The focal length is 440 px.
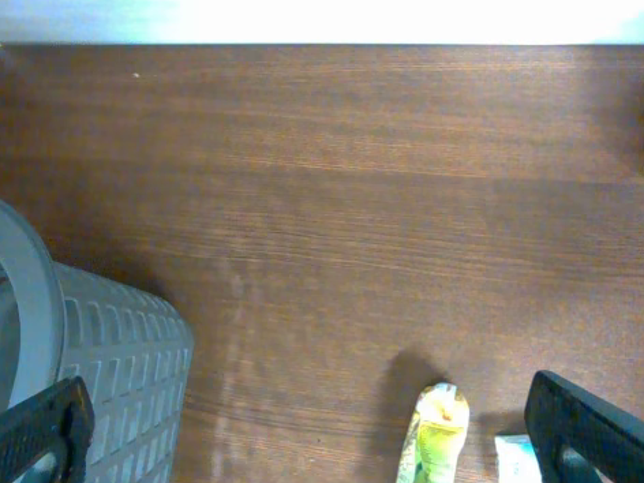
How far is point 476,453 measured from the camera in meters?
0.413

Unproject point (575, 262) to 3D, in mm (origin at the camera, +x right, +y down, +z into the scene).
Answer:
(246, 21, 434)

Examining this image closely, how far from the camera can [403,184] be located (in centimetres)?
46.9

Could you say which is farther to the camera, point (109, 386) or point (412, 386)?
point (412, 386)

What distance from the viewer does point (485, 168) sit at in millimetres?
462

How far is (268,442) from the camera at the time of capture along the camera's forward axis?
1.435 ft

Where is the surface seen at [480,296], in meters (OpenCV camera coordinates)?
(0.156, 0.054, 0.439)

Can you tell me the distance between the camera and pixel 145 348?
1.090 feet

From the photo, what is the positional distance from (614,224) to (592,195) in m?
0.034

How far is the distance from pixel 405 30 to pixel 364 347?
0.341 meters

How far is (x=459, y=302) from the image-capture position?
44.0 cm

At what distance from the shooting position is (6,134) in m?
0.542

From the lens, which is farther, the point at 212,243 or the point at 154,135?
the point at 154,135

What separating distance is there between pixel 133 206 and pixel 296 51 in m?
0.261

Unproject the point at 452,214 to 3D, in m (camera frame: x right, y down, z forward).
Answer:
(0.133, -0.027, 0.457)

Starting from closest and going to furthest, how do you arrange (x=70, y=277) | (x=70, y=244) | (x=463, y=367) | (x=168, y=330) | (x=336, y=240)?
1. (x=70, y=277)
2. (x=168, y=330)
3. (x=463, y=367)
4. (x=336, y=240)
5. (x=70, y=244)

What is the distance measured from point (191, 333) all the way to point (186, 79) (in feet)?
0.975

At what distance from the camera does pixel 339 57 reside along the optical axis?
1.655 feet

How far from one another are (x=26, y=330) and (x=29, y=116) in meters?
0.462

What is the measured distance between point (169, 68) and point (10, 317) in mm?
336

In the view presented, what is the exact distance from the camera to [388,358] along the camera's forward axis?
1.439 ft

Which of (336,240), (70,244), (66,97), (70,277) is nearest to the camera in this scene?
(70,277)

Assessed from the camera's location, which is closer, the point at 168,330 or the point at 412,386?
the point at 168,330
